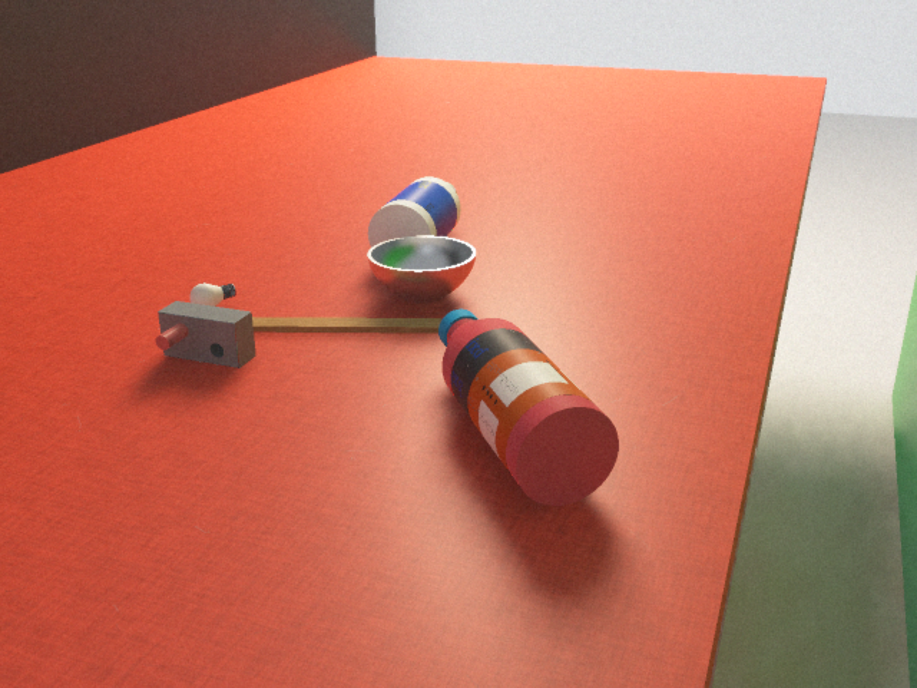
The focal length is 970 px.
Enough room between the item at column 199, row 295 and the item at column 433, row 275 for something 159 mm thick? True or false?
False

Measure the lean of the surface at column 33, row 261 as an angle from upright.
Approx. 90°

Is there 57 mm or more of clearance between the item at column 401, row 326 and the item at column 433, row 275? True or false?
False

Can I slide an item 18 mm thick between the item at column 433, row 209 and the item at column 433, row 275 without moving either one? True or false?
False

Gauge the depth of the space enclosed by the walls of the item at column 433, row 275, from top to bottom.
Approx. 32 mm

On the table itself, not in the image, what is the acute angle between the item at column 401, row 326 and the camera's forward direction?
Approx. 88°

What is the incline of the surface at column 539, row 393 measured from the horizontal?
Approx. 15°

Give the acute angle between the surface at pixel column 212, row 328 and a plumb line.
Approx. 1°

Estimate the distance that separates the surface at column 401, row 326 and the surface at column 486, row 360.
Approx. 188 mm

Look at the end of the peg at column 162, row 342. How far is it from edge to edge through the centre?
Approx. 11 mm

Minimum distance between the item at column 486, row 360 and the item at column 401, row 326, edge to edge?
Approx. 64 mm

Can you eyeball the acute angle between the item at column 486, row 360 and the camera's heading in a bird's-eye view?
Approx. 18°

